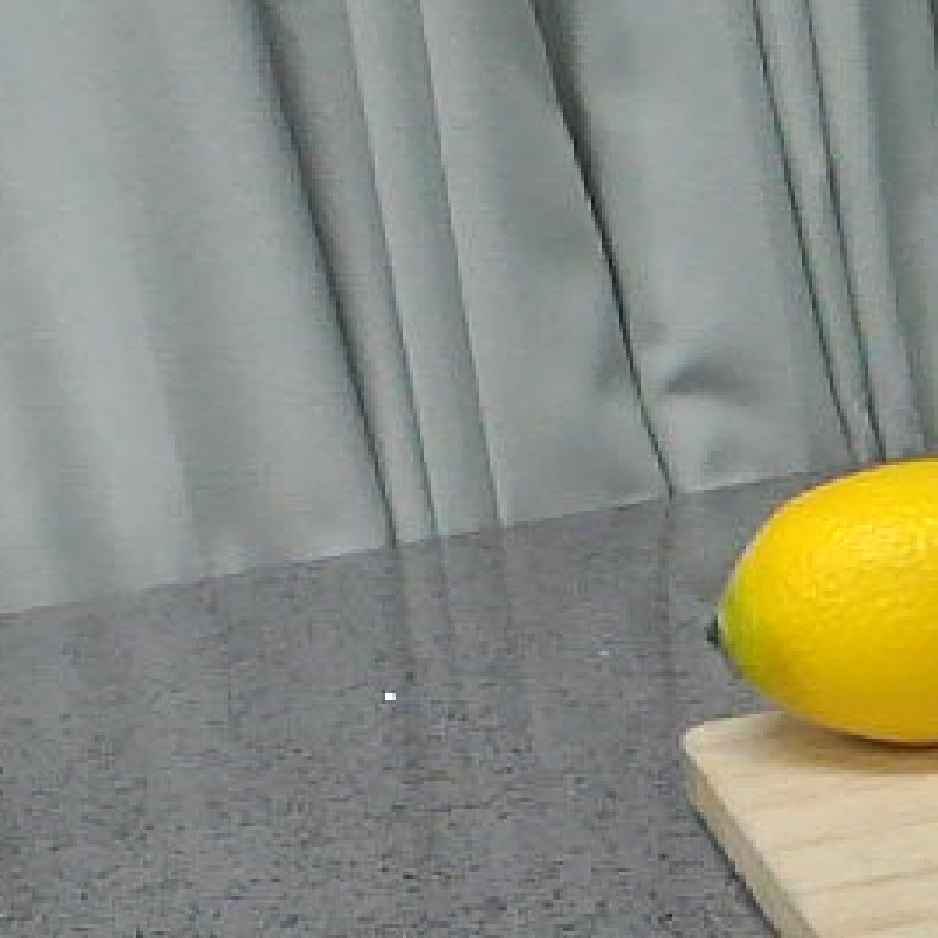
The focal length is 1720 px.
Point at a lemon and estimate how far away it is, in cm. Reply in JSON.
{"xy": [922, 596], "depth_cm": 37.3}
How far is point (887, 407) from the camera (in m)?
0.75
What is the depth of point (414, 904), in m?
0.41
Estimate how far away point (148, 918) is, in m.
0.42
